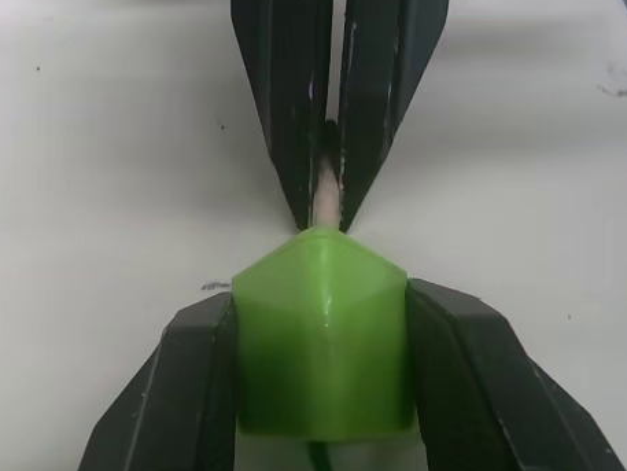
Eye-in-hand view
Which one is more in the foreground, the lime green block @ (320, 339) or the point at (233, 219)? Answer in a sentence. -> The closer one is the lime green block @ (320, 339).
Camera distance of the point at (170, 343)? Answer in a sentence. -> The point at (170, 343) sits about 7 cm away.
So how far away from us is the point at (509, 78) in this picture? Answer in a sentence. -> The depth is 12 cm.
The point at (364, 153): less than 5.8 cm from camera? -> no
The point at (287, 381) or the point at (165, 253): which one is farther away from the camera? Tell me briefly. -> Farther: the point at (165, 253)
Can you estimate how far the point at (165, 253) is from the lime green block @ (320, 339)? Tell me briefly. -> Somewhere around 4 cm.
How far are the point at (233, 219) and the point at (170, 343) from each other? Tell me briefly. -> Approximately 4 cm.
